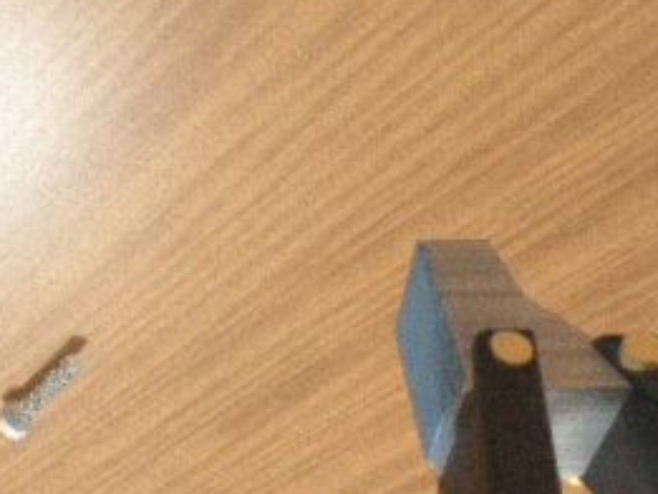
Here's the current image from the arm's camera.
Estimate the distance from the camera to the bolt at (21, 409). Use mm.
229 millimeters or so.
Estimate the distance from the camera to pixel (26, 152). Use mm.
180 millimeters or so.
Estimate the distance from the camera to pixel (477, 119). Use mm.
195 millimeters or so.
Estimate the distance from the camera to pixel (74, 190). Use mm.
189 millimeters or so.
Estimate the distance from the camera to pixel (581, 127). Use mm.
201 millimeters or so.
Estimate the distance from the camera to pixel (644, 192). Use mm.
218 millimeters or so.
